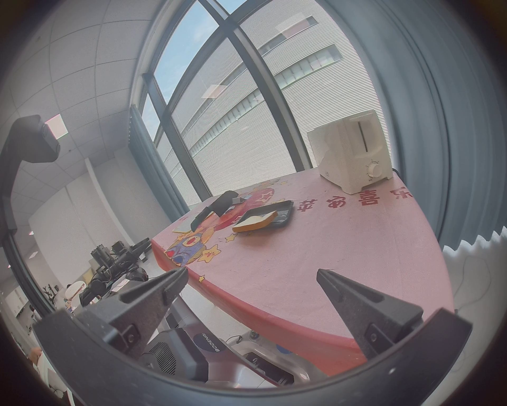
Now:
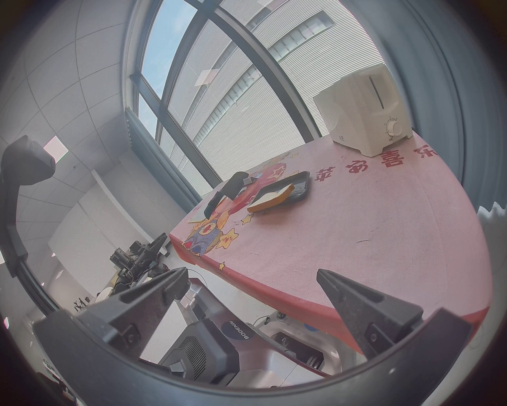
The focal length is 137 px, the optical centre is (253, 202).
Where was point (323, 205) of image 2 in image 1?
[300, 234]
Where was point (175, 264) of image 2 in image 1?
[153, 270]
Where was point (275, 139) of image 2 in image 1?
[269, 164]
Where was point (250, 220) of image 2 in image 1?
[233, 239]
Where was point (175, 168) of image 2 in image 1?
[168, 174]
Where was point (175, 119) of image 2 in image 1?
[176, 125]
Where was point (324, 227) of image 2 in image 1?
[298, 254]
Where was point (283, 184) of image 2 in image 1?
[269, 209]
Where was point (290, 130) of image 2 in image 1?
[284, 157]
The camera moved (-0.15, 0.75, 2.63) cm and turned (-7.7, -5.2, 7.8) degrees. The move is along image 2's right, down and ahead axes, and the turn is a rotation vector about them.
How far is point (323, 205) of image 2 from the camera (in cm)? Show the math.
Match in image 1: (300, 234)
Lens distortion: small
With the camera's turn undone = (300, 234) rotated by (7.7, 5.2, -7.8) degrees = (316, 208)
Parallax in x = 316 - 323 = -7 px, too small to triangulate
Depth by eye ~ 20.9 cm
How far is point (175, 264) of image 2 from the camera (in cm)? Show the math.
Match in image 1: (153, 270)
Lens distortion: too large to triangulate
Depth by eye ~ 250.4 cm
